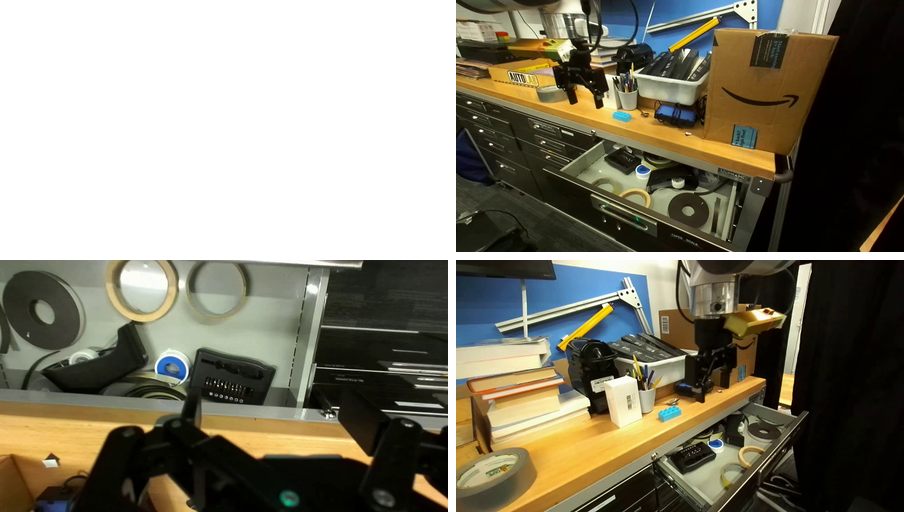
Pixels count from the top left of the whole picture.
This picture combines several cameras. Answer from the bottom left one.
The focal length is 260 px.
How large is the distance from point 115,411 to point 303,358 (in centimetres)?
29.3

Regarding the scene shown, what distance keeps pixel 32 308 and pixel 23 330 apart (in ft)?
0.142

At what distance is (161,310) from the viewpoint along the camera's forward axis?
408 mm

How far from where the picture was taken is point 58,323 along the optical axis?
432mm

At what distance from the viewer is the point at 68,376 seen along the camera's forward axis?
0.422 metres

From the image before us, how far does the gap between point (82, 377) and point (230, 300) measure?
0.888ft

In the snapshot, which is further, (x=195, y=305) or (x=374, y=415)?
(x=195, y=305)

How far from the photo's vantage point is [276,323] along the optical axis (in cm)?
42.3

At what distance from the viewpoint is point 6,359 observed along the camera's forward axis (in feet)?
1.524

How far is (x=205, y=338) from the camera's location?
17.11 inches

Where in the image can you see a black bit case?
(232,377)

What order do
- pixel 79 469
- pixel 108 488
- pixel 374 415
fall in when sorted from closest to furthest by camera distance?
pixel 108 488 < pixel 374 415 < pixel 79 469

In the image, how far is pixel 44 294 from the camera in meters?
0.414

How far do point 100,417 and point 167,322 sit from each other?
0.604ft

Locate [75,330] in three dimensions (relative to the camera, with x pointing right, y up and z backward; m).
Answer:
(-0.254, 0.097, -0.434)

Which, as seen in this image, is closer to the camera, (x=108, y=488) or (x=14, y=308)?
(x=108, y=488)

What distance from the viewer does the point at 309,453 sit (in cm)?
31.9

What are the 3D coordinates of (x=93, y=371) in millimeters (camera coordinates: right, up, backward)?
(-213, 25, -415)
